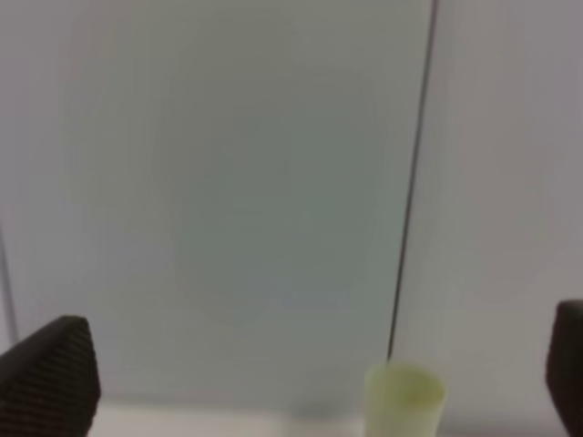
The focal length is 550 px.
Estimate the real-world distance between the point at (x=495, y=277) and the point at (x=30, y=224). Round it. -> 46 cm or so.
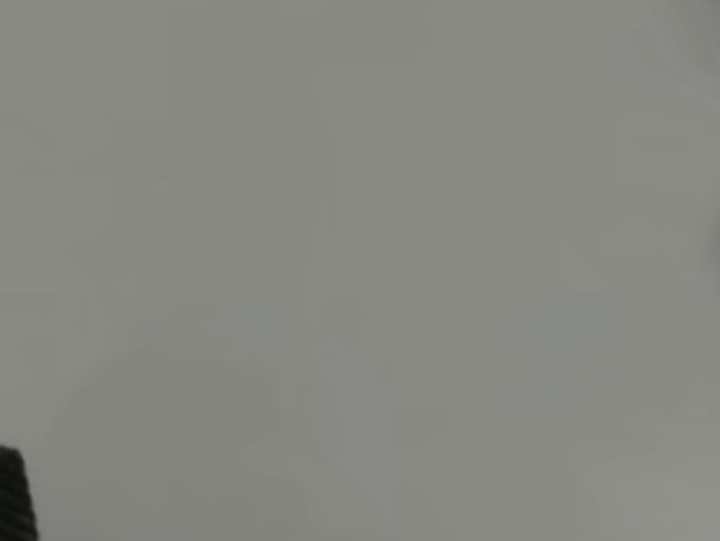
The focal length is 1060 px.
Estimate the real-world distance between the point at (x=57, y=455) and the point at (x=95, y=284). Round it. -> 6 cm or so.
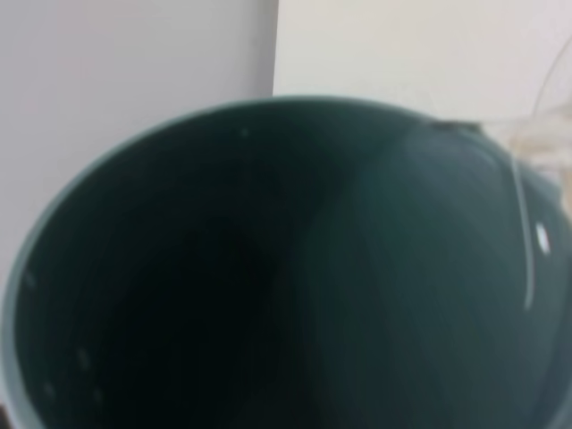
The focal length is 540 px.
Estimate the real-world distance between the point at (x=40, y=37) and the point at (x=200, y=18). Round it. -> 12 cm or so.
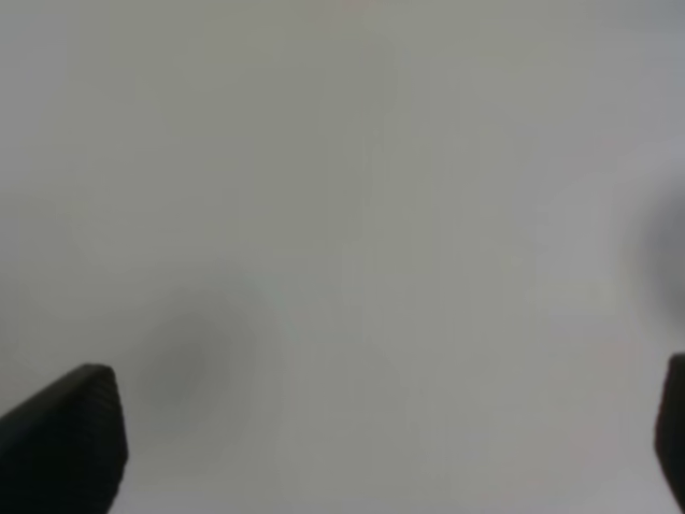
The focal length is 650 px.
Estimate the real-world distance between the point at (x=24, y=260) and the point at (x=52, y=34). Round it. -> 10 cm or so.
